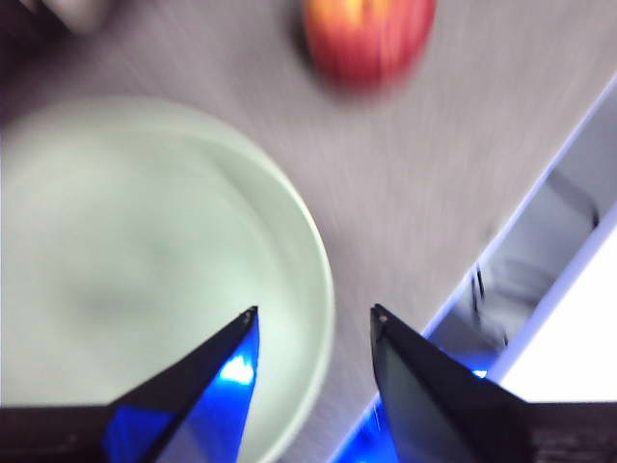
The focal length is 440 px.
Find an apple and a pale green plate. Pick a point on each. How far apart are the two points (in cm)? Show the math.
Apple: pixel (364, 42), depth: about 22.7 cm
Pale green plate: pixel (150, 224), depth: about 24.7 cm
Difference across the image: about 15.0 cm
Depth difference = 24.7 - 22.7 = 2.0 cm
Total distance = sqrt(difference across the image^2 + depth difference^2) = sqrt(15.0^2 + 2.0^2) = 15.1 cm
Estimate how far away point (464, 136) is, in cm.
27.7
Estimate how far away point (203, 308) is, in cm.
24.2
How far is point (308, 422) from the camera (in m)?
0.244
